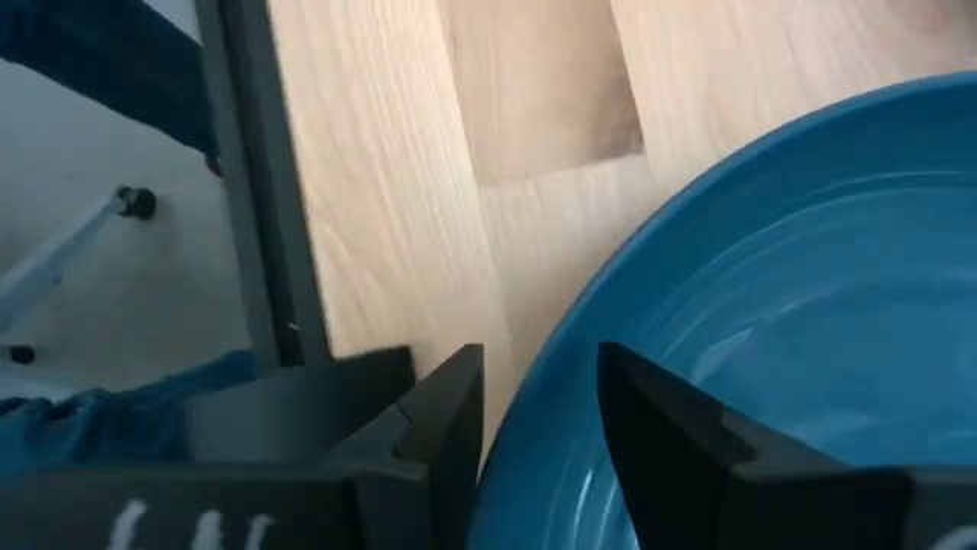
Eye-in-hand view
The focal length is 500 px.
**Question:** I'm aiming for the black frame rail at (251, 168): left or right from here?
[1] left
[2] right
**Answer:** [1]

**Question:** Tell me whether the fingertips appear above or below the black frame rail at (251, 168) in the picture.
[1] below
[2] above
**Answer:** [1]

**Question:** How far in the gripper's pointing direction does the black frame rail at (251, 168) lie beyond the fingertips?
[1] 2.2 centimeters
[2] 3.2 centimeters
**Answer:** [2]

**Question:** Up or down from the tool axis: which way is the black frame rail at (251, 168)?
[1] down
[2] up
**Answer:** [2]

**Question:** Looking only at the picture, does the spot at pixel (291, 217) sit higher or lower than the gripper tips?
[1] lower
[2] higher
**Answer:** [2]

